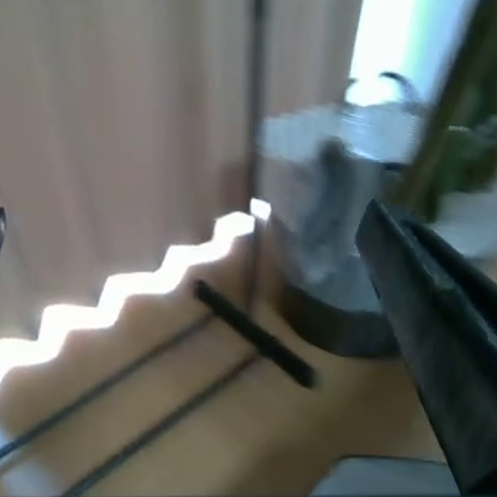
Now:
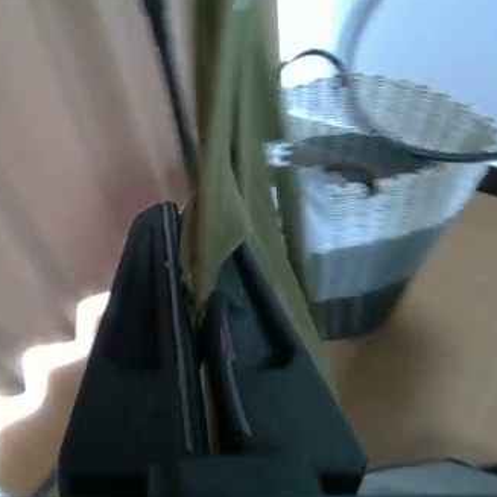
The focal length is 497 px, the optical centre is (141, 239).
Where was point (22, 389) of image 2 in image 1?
[35, 337]
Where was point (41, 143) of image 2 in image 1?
[119, 104]
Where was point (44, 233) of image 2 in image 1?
[99, 191]
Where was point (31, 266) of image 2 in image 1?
[79, 218]
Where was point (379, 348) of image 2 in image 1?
[395, 376]
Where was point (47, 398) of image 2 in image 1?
[63, 353]
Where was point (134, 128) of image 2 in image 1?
[203, 117]
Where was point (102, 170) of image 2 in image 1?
[165, 148]
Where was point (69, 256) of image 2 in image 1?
[115, 221]
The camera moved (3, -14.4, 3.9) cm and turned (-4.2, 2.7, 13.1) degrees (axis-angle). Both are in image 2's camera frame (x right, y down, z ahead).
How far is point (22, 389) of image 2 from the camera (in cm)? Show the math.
Match in image 1: (35, 337)
Lens distortion: small
Corrected for the turn = (35, 337) rotated by (4.2, -2.7, -13.1) degrees = (33, 325)
Shift in y = 325 − 389 = -64 px
Pixels from centre = 325 − 239 = 86 px
Depth = (focal length × move down − pixels from centre × move ahead) ÷ shift = (497 × (-14.4) − 86 × 3.9) ÷ (-64) = (-7156.8 − 335.4) ÷ (-64) = -7492.2 ÷ (-64) = 117.1 cm
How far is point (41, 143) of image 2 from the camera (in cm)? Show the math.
Match in image 1: (119, 104)
Lens distortion: small
Corrected for the turn = (119, 104) rotated by (4.2, -2.7, -13.1) degrees = (60, 75)
Shift in y = 75 − 143 = -68 px
Pixels from centre = 75 − 239 = -164 px
Depth = (focal length × move down − pixels from centre × move ahead) ÷ shift = (497 × (-14.4) − (-164) × 3.9) ÷ (-68) = (-7156.8 − (-639.6)) ÷ (-68) = -6517.2 ÷ (-68) = 95.8 cm
